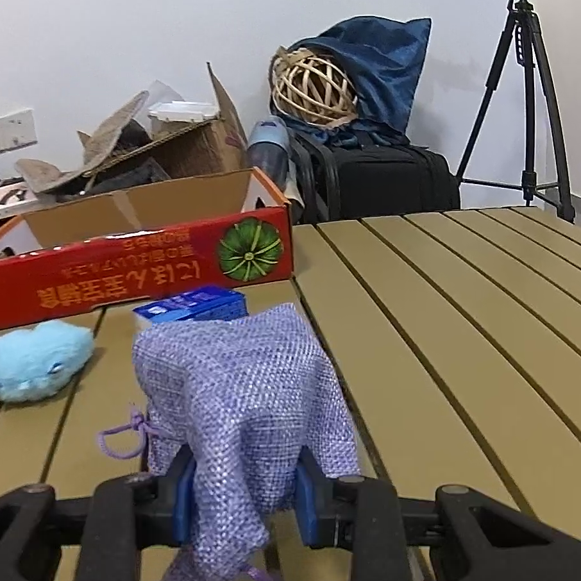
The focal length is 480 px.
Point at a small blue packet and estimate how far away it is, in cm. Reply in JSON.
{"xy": [190, 304], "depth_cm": 35.4}
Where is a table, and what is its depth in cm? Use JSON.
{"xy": [532, 331], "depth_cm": 31.3}
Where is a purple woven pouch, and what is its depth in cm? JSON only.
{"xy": [237, 388], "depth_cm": 13.2}
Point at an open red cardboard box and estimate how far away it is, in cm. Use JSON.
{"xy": [122, 280], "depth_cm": 42.2}
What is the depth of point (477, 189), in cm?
111.6
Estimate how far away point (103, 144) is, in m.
0.750
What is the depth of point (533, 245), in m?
0.466
